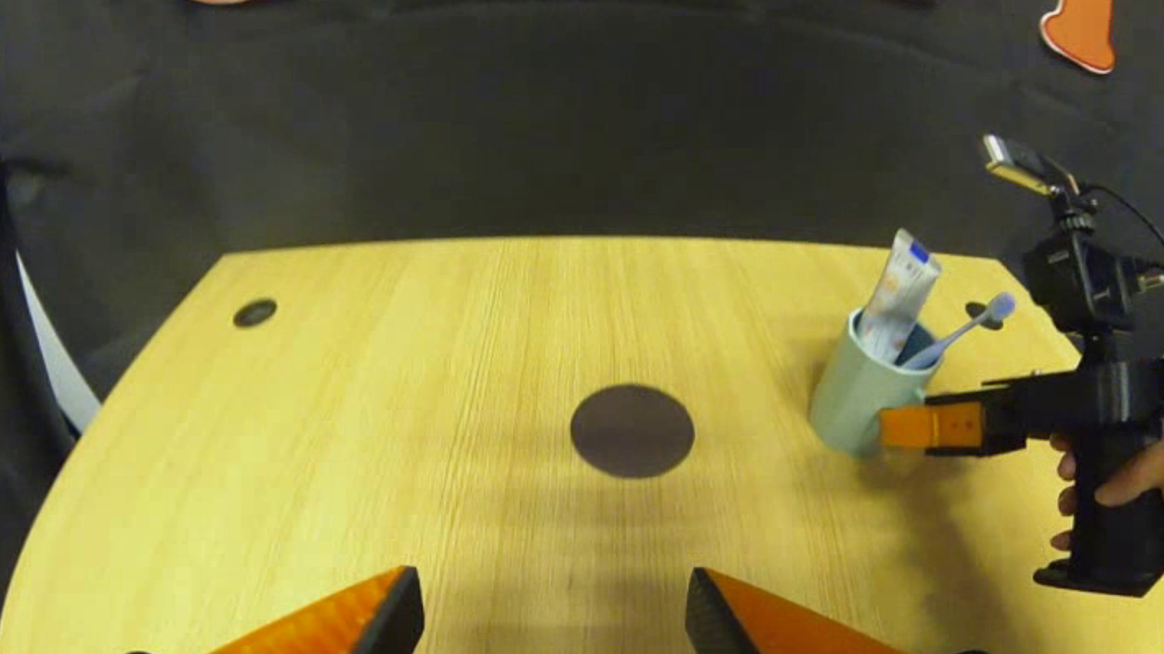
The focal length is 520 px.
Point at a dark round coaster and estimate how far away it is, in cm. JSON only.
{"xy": [632, 428], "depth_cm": 36.0}
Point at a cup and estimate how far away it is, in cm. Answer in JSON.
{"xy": [864, 382], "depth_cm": 29.9}
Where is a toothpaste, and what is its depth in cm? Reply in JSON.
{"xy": [887, 322], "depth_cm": 28.7}
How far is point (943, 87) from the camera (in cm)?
37.3
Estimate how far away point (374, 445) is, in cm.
35.4
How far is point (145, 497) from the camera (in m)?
0.307
